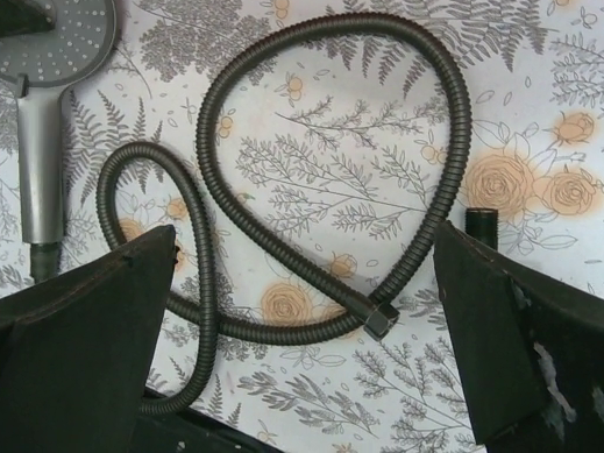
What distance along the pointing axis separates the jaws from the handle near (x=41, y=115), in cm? Roughly 20.2 cm.
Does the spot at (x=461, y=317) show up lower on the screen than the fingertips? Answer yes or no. Yes.
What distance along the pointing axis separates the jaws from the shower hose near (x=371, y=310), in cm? Roughly 4.2 cm.
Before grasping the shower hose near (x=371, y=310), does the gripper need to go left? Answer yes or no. no
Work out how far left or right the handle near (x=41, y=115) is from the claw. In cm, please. About 22.4 cm left.
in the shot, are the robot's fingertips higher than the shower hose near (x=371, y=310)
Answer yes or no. Yes.
